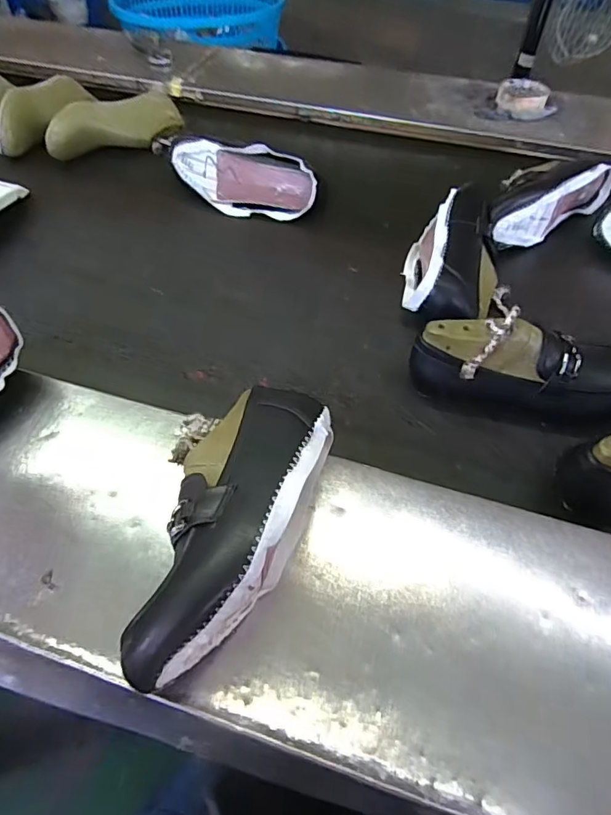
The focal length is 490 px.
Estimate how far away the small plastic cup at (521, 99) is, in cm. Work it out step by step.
Endpoints: (495, 106), (555, 106)
Real size ≈ 10.5 cm
Apparent size = 555 − 495 = 60 px
Distance = focal length × real size ÷ apparent size = 490 × 10.5 ÷ 60 = 85.8 cm
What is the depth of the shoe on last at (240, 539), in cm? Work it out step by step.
Endpoints: (260, 386), (151, 693)
Real size ≈ 25.0 cm
Apparent size = √((260 − 151)² + (693 − 386)²) = 326 px
Distance = focal length × real size ÷ apparent size = 490 × 25.0 ÷ 326 = 37.6 cm
